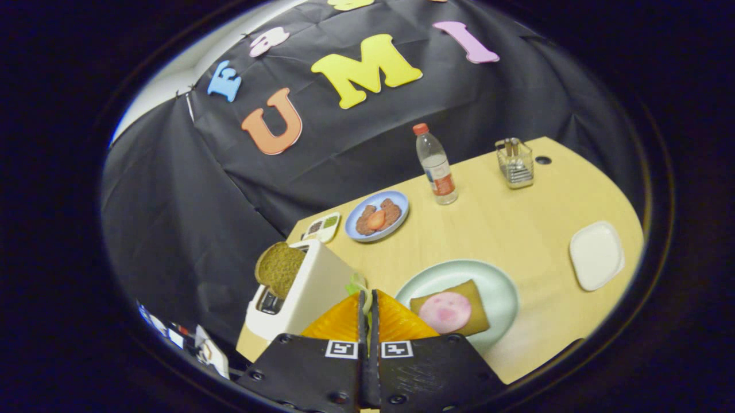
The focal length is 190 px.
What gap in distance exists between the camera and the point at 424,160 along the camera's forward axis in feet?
1.322

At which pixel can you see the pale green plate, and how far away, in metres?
(499,286), 0.213 metres

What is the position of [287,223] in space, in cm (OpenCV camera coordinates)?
(-48.3, 9.0, 97.3)

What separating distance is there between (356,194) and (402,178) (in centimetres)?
22.6

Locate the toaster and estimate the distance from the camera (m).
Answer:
(310,292), 0.219 m

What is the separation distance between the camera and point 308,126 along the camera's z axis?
2.249ft

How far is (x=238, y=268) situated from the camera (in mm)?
717

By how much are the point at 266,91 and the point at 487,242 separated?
105.3 centimetres

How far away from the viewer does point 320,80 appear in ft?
1.810

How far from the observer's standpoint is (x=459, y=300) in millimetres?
221

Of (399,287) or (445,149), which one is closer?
(399,287)

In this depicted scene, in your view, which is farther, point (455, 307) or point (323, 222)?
point (323, 222)

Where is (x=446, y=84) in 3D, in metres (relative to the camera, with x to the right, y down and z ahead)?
(0.281, -0.550, 0.502)

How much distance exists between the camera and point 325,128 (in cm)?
68.9

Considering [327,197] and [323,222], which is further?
[327,197]

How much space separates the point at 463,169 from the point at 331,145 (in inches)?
21.20

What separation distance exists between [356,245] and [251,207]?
74.4 cm

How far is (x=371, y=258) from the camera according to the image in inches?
17.00

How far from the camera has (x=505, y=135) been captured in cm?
57.9
